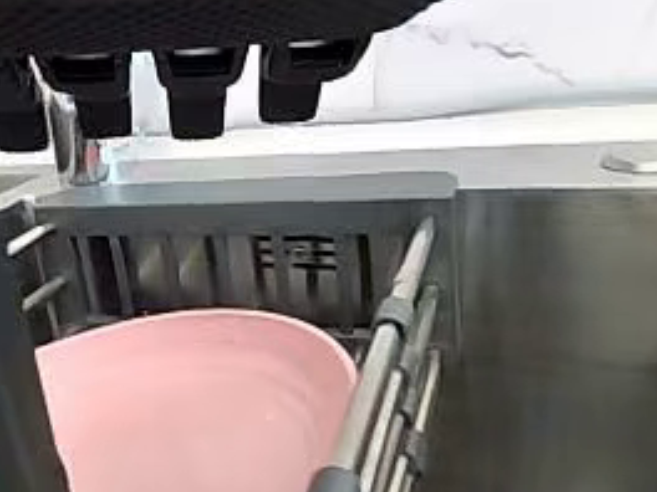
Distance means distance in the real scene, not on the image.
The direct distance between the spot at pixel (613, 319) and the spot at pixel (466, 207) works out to 7 cm.
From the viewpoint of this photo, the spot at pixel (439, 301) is 32 cm away.
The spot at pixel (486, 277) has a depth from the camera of 33 cm.
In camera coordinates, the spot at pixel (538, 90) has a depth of 45 cm.
